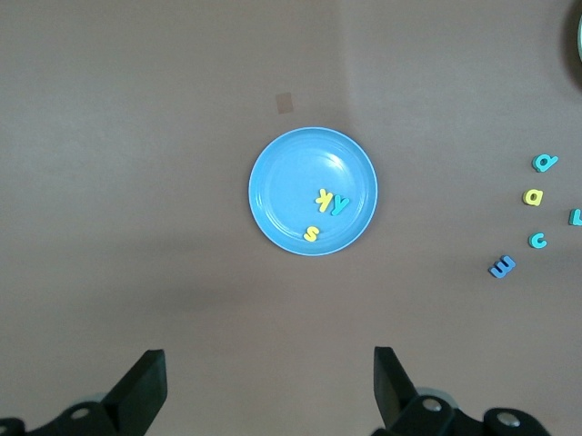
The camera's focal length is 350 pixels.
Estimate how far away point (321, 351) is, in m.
0.606
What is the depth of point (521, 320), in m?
0.590
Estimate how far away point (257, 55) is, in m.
0.535
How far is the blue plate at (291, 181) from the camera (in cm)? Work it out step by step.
True size ≈ 19.9 cm
Opposite edges: (248, 191), (377, 191)
Size in pixels = 377 - 248 = 129 px
Distance from the camera = focal length × true size / size in pixels = 350 × 19.9 / 129 = 54.0 cm
